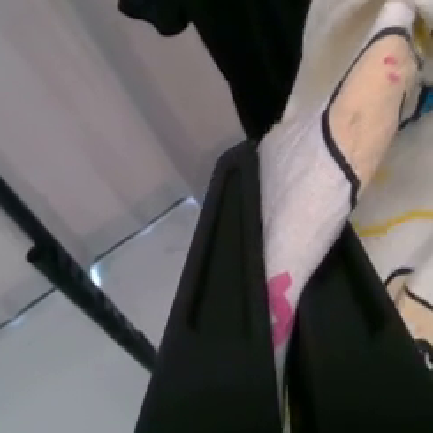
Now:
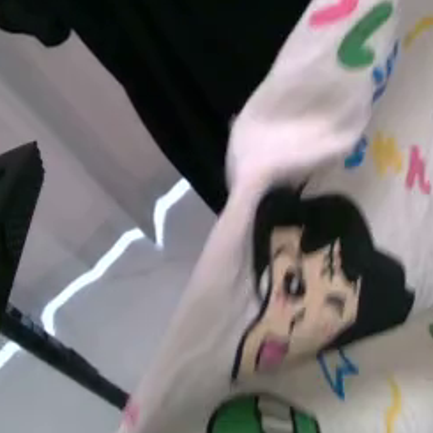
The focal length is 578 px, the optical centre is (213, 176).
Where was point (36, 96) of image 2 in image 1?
[121, 56]
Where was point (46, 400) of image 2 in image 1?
[83, 346]
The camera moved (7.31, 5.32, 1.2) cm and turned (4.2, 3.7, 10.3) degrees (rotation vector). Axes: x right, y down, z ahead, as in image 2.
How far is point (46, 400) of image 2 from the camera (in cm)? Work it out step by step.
In image 1: (83, 346)
Lens distortion: small
With the camera's turn undone = (83, 346) rotated by (-4.2, -3.7, -10.3) degrees = (77, 421)
Shift in x = 77 - 46 = 31 px
Pixels from centre = 77 - 213 = -136 px
Depth = (focal length * move right - pixels from centre * move ahead) / shift = (578 * 7.31 - (-136) * 1.2) / 31 = (4225.18 - (-163.2)) / 31 = 4388.38 / 31 = 141.6 cm
